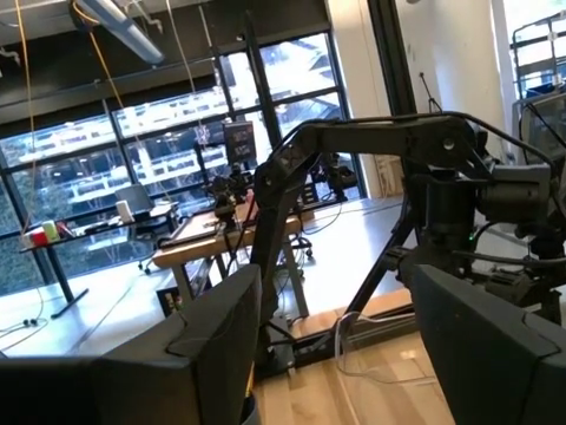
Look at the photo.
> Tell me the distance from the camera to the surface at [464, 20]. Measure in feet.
13.3 feet.
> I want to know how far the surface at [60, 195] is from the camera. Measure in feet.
15.6 feet.
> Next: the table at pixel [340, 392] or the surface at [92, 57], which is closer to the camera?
The table at pixel [340, 392].
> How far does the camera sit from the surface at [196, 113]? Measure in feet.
15.3 feet.
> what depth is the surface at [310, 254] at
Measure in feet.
12.4 feet.
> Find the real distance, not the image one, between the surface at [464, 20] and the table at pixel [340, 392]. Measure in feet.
15.0 feet.
